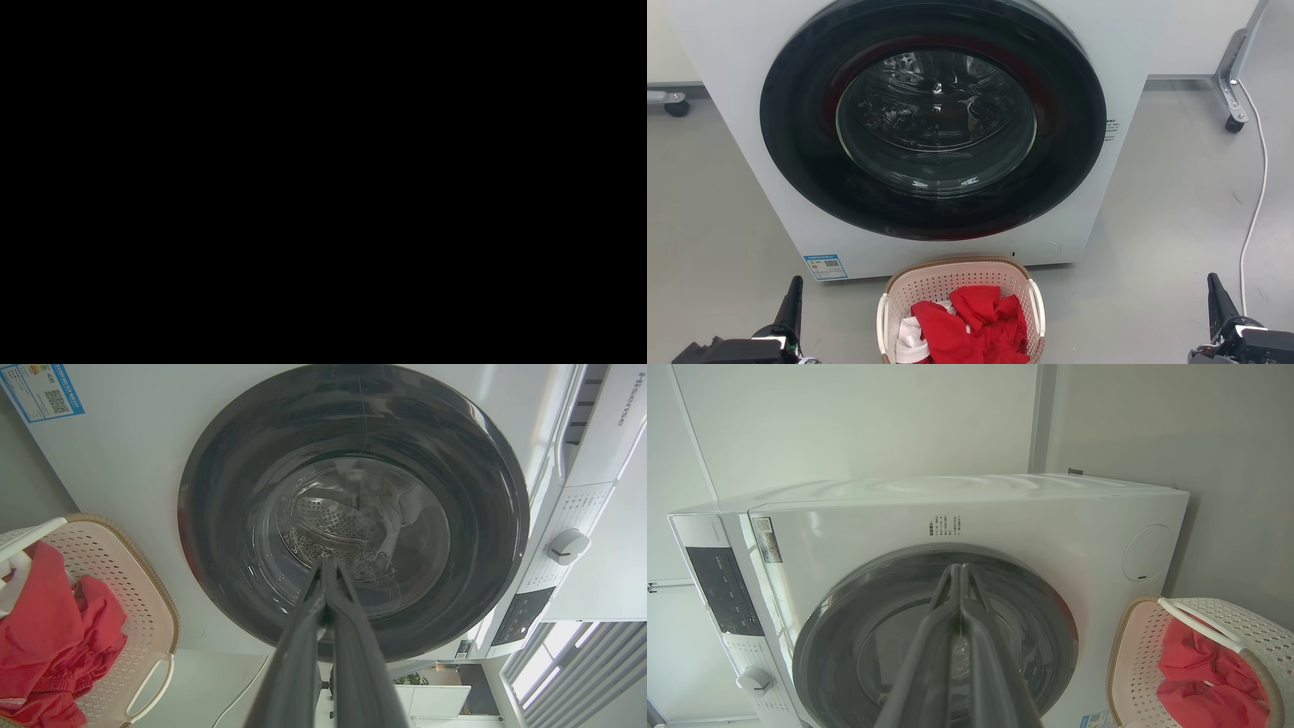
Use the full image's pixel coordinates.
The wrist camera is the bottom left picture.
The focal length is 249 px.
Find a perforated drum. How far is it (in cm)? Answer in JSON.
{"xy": [328, 521], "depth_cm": 40.2}
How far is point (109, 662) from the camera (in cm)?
41.8
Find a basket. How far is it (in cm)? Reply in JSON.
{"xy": [116, 576], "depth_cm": 38.0}
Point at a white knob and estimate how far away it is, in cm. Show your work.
Pixel: (569, 546)
Edge pixels: (557, 535), (577, 557)
Apparent span = √((577 - 557)² + (557 - 535)²) = 30 px
Physical span ≈ 4.6 cm
Depth = focal length · physical span / apparent span = 249 · 4.6 / 30 = 38.2 cm
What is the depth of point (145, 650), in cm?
45.5
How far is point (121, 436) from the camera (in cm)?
31.5
